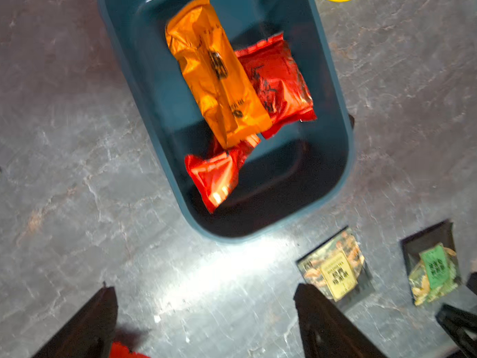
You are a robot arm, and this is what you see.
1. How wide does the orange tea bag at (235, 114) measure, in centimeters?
I'd estimate 5.2 cm.
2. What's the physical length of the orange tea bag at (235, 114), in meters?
I'd say 0.125 m.
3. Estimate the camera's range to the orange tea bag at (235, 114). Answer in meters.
Roughly 0.214 m.
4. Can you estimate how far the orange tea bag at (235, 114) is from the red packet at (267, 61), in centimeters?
5.6 cm
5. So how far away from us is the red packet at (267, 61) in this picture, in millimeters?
The red packet at (267, 61) sits about 217 mm away.
